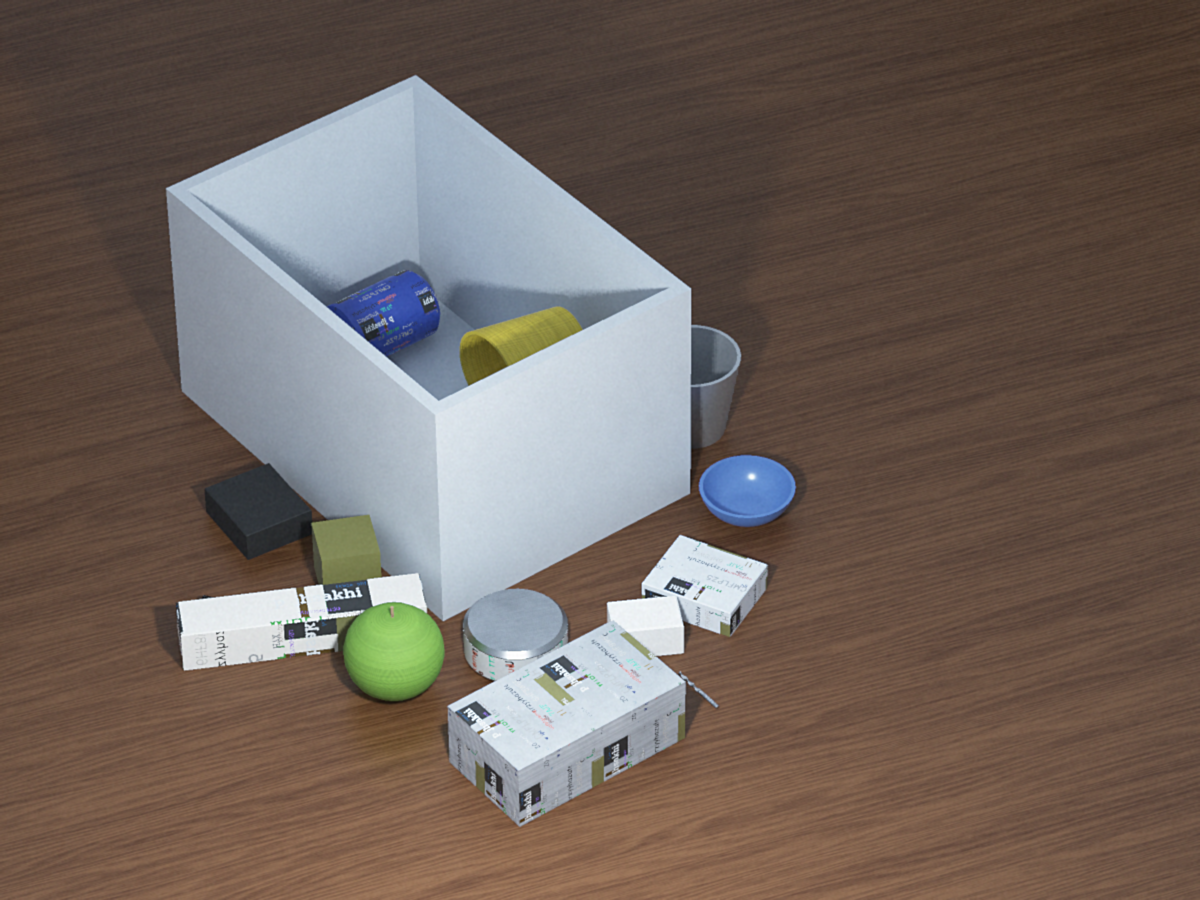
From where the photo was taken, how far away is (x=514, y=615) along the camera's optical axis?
413.9 centimetres

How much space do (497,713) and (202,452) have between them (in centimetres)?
47.7

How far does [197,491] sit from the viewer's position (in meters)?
4.315

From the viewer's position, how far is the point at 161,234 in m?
4.588

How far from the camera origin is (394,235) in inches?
175.90

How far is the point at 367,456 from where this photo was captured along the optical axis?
417.5 centimetres

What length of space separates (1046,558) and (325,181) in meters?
0.700

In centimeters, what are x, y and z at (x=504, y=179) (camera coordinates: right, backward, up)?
(-8.1, -432.0, 22.9)

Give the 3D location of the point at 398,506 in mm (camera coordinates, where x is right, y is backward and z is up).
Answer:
(-165, -4166, -46)

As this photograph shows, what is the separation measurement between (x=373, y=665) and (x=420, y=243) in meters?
0.552

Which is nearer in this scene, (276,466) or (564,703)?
(564,703)

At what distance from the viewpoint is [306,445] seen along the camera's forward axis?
13.976 ft

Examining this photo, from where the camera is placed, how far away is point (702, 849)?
398.1 cm

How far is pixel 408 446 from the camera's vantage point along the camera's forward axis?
13.473 ft

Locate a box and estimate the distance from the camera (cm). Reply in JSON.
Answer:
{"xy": [258, 511], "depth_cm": 425.2}

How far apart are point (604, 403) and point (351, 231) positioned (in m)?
0.371
